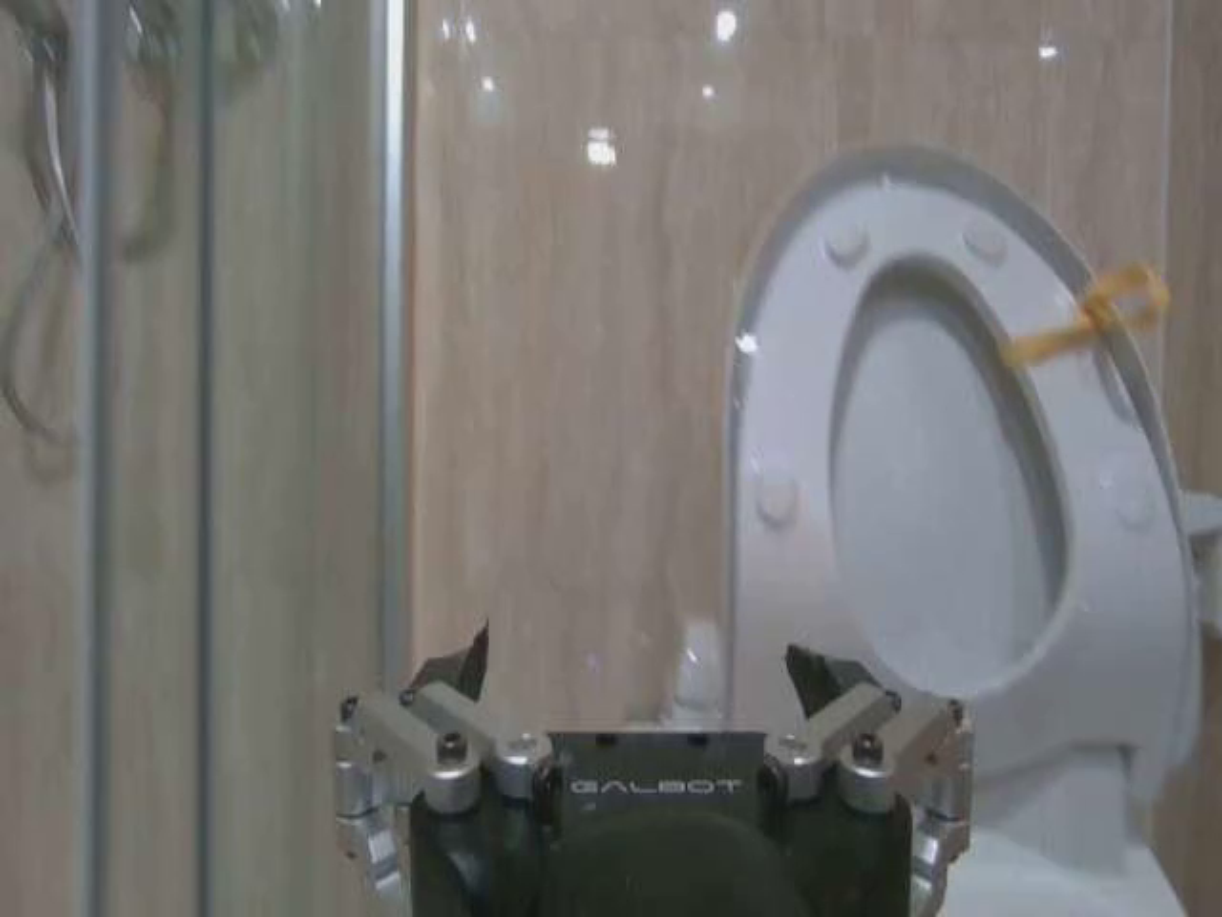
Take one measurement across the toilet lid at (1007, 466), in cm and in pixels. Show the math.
True size ~ 35.5 cm
Opposite edges: (736, 466), (1171, 466)
Size in pixels = 1171 - 736 = 435 px
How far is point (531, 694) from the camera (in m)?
0.768
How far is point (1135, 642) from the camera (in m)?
0.480
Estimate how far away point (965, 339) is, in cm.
58.2
